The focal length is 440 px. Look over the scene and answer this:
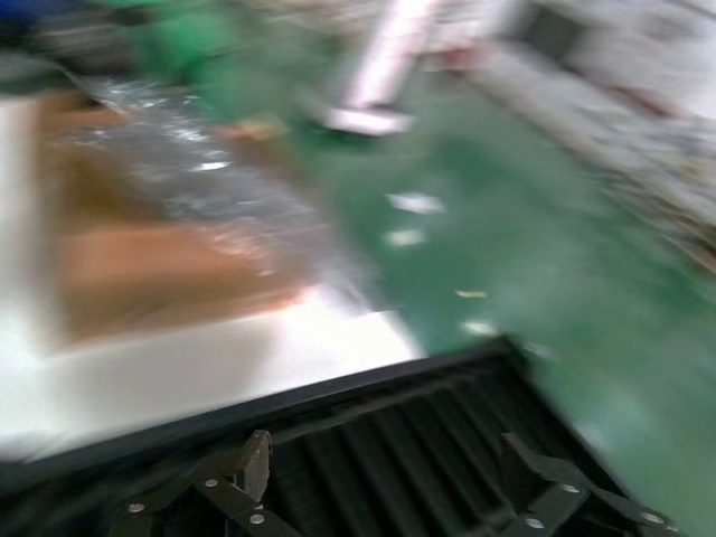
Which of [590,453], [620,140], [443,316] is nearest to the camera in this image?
[590,453]

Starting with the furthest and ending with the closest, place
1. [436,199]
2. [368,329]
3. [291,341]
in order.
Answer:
[436,199] → [368,329] → [291,341]

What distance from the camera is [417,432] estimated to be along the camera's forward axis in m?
0.437

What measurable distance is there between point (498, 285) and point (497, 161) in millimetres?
2581

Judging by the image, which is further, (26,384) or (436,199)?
(436,199)

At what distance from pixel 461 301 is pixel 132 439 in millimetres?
2095

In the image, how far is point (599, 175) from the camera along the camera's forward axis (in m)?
6.187

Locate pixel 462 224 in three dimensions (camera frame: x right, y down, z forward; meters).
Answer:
(0.712, -0.328, 3.057)

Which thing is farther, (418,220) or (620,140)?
(620,140)

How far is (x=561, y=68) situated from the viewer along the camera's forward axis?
6481 millimetres

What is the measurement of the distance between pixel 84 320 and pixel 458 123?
5.263 m

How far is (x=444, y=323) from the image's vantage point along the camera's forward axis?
2.060 metres

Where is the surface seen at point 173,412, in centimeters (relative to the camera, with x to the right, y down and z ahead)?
(-20.0, 15.1, 46.8)

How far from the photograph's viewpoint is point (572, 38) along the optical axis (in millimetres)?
6280

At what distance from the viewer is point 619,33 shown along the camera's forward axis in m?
5.979

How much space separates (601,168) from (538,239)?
350.2 centimetres

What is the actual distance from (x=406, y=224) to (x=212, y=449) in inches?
94.58

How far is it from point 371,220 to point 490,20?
239.53 inches

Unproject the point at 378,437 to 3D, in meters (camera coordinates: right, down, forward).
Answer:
(0.017, 0.159, 0.417)

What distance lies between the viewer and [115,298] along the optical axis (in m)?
0.455

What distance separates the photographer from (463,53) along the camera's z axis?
23.515 feet

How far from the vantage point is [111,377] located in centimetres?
46.8

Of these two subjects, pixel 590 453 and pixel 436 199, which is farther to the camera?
pixel 436 199
